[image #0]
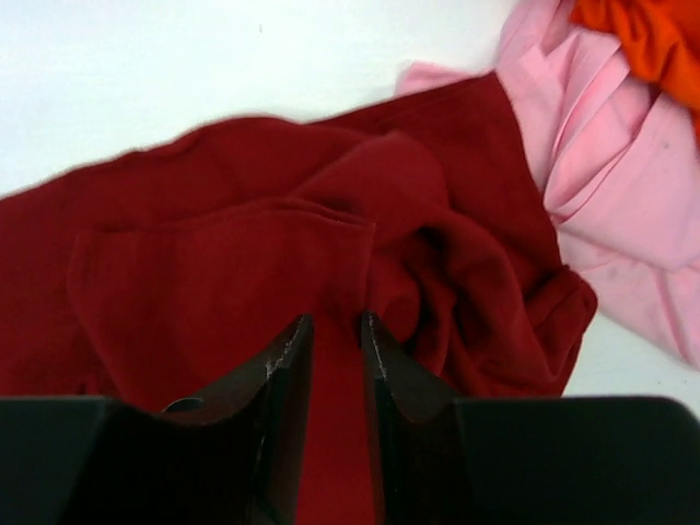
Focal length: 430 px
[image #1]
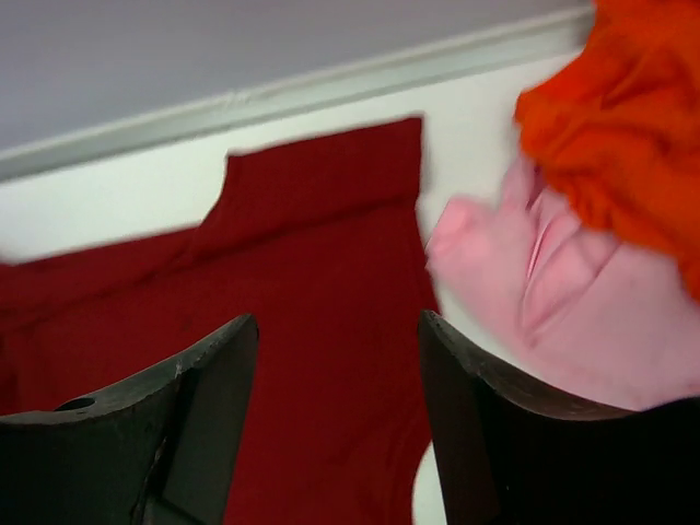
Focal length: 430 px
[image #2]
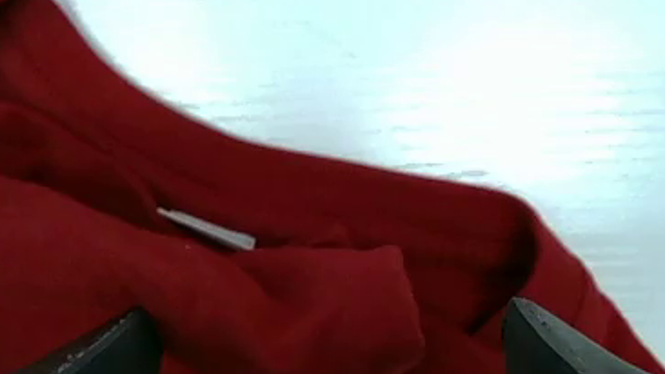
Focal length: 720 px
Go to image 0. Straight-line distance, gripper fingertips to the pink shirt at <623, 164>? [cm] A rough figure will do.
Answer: 19 cm.
